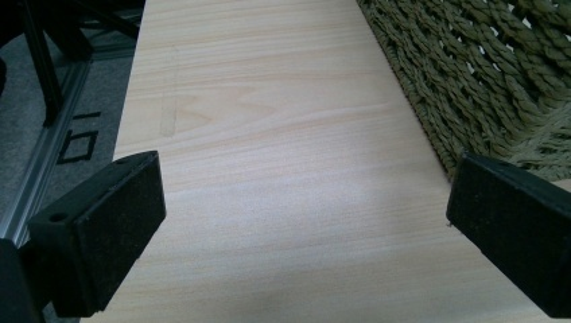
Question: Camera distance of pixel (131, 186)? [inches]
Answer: The camera is separated from pixel (131, 186) by 3.0 inches.

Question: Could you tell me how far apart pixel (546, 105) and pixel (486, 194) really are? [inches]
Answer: The real-world distance between pixel (546, 105) and pixel (486, 194) is approximately 2.0 inches.

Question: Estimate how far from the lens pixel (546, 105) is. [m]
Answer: Seen from the camera, pixel (546, 105) lies at a depth of 0.098 metres.

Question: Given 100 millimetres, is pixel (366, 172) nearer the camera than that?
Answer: no

